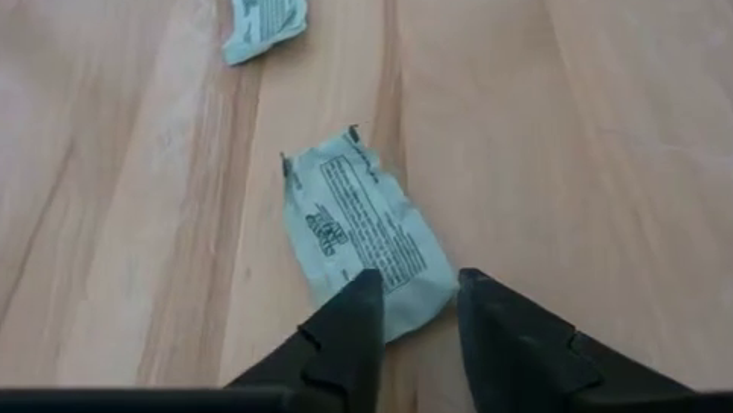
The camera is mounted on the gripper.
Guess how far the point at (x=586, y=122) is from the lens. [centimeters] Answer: 11.9
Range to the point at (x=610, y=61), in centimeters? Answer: 12.6
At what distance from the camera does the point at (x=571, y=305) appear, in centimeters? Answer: 9.9
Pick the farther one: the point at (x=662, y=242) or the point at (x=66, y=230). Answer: point at (x=66, y=230)
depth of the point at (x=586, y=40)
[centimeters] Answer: 13.1
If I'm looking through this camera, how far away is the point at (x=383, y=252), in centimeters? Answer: 10.8
